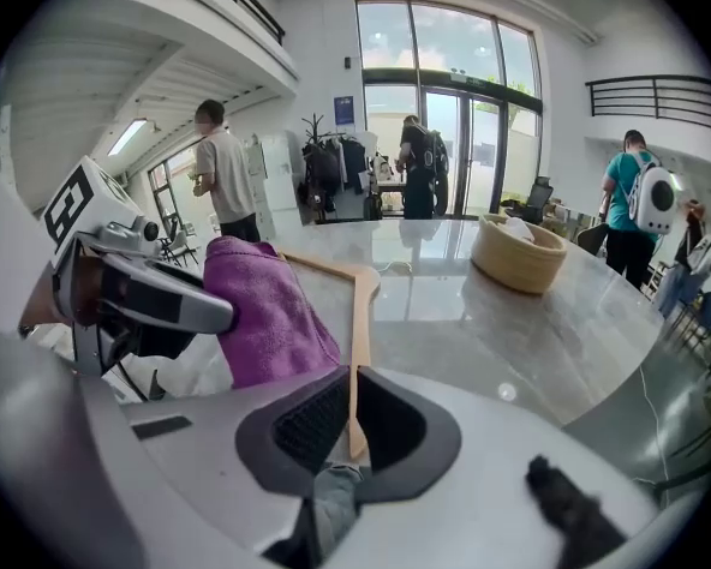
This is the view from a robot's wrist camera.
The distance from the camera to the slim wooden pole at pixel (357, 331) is 8.7 inches.
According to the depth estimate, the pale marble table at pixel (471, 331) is 8.4 inches from the camera.
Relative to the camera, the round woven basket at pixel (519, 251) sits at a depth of 9.1 inches.
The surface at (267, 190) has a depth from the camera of 99.9 inches.
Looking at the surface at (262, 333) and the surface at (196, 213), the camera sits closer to the surface at (262, 333).
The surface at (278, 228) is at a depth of 114.8 inches.
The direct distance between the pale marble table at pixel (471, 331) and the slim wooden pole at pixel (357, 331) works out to 5.9 inches.
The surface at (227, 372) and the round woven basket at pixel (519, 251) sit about 17.7 inches from each other.
